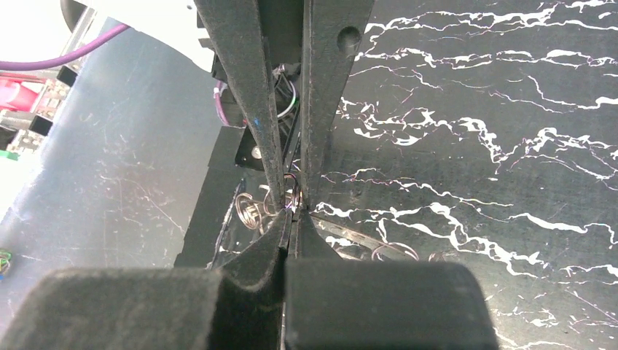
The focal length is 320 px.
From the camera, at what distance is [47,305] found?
0.101 ft

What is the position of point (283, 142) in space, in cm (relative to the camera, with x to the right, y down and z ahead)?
(-3.4, -4.8, 42.4)

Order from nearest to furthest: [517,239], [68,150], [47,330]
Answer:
1. [47,330]
2. [517,239]
3. [68,150]

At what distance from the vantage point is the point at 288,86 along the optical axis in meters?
0.417

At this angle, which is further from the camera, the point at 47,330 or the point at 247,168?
the point at 247,168

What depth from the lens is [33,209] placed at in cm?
53.5

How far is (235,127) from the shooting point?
1.501 feet

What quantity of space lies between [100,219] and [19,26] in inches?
20.90

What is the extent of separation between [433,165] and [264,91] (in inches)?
11.36

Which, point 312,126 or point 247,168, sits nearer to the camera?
point 312,126

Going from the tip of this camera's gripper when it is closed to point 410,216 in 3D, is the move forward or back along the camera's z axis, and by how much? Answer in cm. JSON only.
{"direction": "forward", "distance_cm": 19.7}

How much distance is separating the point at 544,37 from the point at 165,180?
0.525 meters

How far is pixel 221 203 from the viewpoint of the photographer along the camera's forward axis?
0.423 m

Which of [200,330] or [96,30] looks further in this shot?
[96,30]

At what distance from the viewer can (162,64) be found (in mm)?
551

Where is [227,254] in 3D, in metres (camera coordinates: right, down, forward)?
(-0.105, 0.096, 0.400)

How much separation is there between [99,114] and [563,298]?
2.310ft

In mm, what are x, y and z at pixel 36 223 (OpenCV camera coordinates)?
(-455, 75, 521)

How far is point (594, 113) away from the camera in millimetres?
324

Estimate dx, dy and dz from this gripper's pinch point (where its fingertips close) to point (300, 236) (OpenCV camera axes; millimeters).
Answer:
(5, 1, -47)

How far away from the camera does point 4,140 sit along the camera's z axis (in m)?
0.610

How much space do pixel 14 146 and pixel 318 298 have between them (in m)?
0.798

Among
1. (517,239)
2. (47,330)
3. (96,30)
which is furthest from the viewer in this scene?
(96,30)

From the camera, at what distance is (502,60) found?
37.1 cm

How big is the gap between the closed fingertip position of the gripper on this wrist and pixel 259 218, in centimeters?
25.7

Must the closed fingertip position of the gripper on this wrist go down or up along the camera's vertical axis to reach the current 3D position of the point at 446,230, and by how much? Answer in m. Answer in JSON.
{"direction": "down", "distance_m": 0.037}
